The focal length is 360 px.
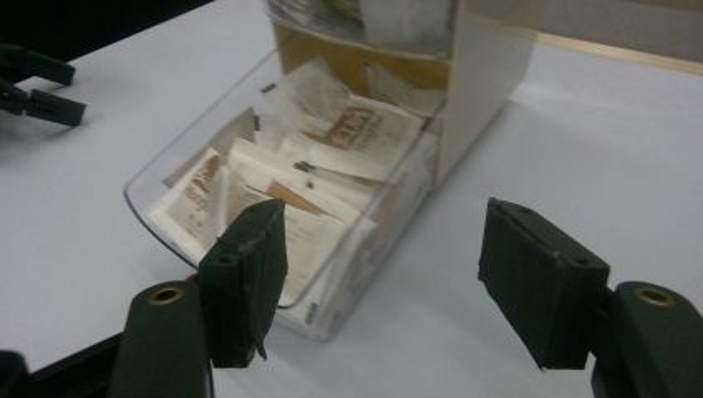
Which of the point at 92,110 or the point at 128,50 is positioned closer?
the point at 92,110

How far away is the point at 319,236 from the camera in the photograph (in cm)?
16.2

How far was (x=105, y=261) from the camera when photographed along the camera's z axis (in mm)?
228

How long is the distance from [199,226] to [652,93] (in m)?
0.373

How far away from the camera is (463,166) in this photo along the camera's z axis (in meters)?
0.261

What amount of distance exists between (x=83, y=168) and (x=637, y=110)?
0.456 metres

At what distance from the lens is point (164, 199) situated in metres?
0.187

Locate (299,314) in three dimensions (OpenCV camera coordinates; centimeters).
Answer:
(-2.3, 5.1, 16.0)

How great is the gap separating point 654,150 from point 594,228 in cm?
9.9

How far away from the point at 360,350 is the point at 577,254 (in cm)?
13.3

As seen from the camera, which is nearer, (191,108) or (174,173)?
(174,173)

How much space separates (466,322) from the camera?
0.186m

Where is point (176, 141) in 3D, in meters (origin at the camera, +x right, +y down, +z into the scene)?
(-0.097, -0.032, 0.200)

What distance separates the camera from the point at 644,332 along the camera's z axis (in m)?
0.056

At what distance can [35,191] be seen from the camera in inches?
10.87

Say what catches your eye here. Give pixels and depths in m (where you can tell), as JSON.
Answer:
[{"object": "sachets", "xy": [274, 189], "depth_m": 0.179}, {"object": "clear drawer", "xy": [251, 166]}]

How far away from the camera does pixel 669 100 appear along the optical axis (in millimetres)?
300

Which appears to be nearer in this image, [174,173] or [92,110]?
[174,173]
